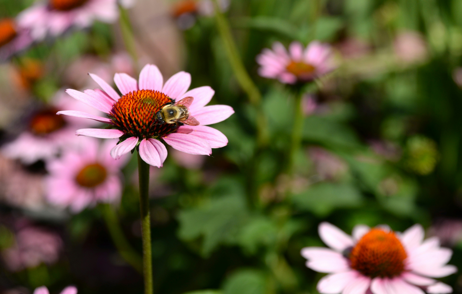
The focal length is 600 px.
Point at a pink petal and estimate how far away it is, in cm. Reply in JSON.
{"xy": [84, 116], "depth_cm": 24.0}
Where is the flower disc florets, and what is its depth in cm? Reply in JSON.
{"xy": [142, 114], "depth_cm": 25.3}
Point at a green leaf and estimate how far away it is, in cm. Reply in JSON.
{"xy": [328, 198], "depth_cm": 42.4}
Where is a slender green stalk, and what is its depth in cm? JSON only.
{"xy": [121, 238], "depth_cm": 43.6}
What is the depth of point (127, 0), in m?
0.418
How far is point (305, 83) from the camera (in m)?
0.377
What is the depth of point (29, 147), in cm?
45.8
